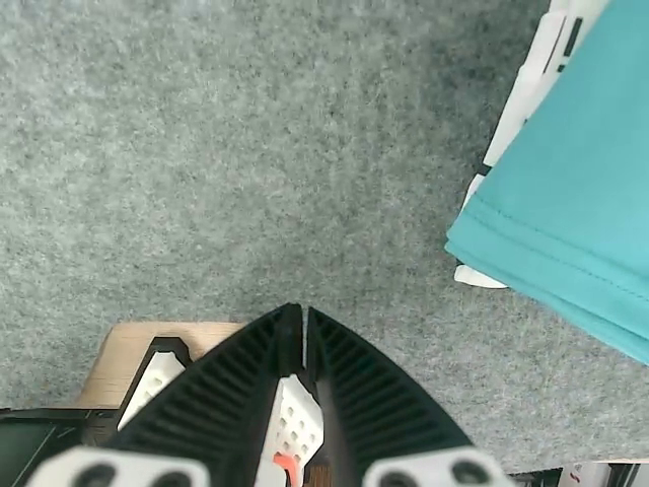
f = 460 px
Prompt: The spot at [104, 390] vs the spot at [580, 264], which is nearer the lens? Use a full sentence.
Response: From the camera's viewpoint, the closer of the spot at [104, 390] and the spot at [580, 264] is the spot at [580, 264].

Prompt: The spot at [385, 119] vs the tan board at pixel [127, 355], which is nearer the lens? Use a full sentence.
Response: From the camera's viewpoint, the closer of the spot at [385, 119] and the tan board at pixel [127, 355] is the spot at [385, 119].

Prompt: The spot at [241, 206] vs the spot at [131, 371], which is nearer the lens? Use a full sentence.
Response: From the camera's viewpoint, the closer of the spot at [241, 206] and the spot at [131, 371] is the spot at [241, 206].

